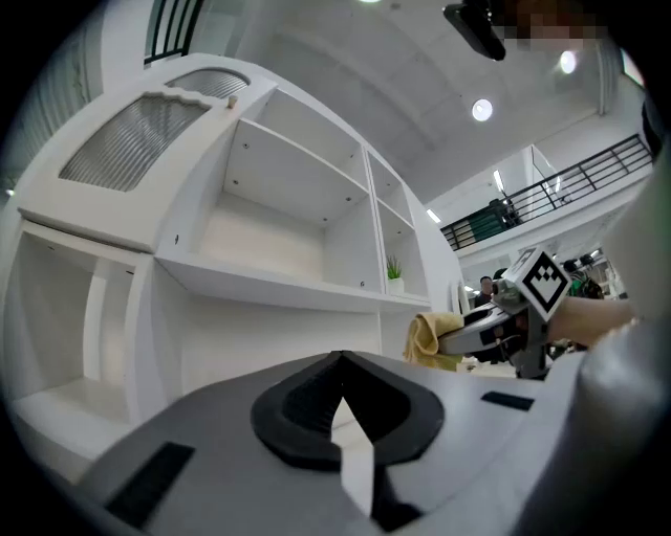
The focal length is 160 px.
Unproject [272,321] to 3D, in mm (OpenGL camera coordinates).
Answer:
(-183, -141, -410)

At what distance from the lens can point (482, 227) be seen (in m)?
2.94

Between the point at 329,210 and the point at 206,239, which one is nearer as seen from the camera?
the point at 206,239

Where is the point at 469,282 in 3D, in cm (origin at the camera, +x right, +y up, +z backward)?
(428.5, -35.4, -430.7)

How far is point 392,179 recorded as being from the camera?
69.3 cm

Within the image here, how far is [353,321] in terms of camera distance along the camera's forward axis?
596 millimetres

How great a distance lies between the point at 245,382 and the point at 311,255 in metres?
0.50

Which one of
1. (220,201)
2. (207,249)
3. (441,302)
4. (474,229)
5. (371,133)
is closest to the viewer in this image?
(207,249)

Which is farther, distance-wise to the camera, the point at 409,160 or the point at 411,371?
the point at 409,160

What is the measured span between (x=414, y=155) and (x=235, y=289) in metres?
4.61

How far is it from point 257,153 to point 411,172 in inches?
182.68

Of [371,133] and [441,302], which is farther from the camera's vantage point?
[371,133]

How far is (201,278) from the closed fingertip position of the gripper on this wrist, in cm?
21.8

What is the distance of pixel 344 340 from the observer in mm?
545

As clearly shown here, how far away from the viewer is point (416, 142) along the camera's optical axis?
9.355 ft

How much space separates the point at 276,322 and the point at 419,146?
4.51 meters

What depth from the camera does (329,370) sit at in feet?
0.29

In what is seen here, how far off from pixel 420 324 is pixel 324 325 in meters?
0.37

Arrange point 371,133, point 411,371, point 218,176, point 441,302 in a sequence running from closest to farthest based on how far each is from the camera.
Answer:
point 411,371 → point 218,176 → point 441,302 → point 371,133

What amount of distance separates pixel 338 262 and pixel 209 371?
0.46 m

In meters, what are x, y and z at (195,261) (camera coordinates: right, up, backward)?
(-0.161, 0.012, -0.143)

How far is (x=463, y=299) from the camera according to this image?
156.9cm

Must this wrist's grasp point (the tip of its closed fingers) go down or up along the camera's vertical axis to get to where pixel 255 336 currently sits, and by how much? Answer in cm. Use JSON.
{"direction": "down", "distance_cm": 11.8}

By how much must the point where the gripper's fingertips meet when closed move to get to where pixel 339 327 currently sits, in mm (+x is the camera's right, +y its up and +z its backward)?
(-4, -146, -436)

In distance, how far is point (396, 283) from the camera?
1.442ft

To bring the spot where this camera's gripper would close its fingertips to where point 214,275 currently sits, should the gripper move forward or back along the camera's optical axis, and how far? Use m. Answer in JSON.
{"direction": "forward", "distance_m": 0.062}

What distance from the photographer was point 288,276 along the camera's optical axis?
0.22 metres
